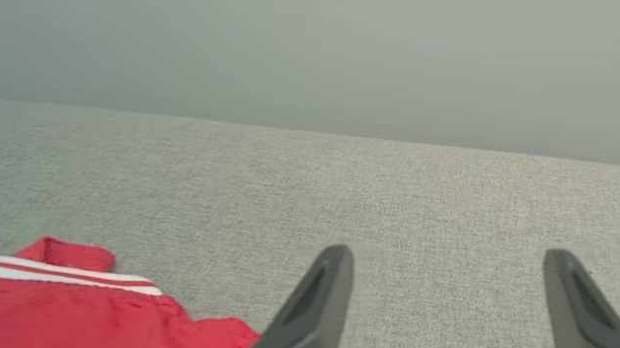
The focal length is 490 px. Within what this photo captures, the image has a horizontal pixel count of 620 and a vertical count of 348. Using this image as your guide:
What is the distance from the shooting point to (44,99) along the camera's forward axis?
75.6 centimetres

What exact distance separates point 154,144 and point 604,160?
1.533 ft

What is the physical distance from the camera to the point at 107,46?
663 millimetres

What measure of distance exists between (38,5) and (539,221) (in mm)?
625

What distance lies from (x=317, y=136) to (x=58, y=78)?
0.461 m

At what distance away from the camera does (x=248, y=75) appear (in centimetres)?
61.6

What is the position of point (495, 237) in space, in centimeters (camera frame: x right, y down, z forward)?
(11.2, 3.8, 28.1)

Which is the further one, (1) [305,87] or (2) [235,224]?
(1) [305,87]

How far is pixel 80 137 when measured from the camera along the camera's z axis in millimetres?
399

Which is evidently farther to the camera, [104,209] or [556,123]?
[556,123]

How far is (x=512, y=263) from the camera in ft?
0.856

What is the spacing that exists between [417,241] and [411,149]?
117 millimetres

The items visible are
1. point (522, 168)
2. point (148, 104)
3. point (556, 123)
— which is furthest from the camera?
point (148, 104)

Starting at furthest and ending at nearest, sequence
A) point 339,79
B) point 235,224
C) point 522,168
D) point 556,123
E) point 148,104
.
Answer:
point 148,104 → point 339,79 → point 556,123 → point 522,168 → point 235,224

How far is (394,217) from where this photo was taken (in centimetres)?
30.1

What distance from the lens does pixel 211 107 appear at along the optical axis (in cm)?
66.3

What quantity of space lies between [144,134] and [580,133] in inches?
17.17

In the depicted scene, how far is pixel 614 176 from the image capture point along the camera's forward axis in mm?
339

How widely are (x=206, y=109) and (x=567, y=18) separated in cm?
44.1

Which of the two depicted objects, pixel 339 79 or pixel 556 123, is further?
pixel 339 79

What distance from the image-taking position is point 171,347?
0.222m

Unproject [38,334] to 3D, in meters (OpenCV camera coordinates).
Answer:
(-0.103, 0.063, 0.210)

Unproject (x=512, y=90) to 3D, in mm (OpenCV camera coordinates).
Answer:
(220, -94, 507)
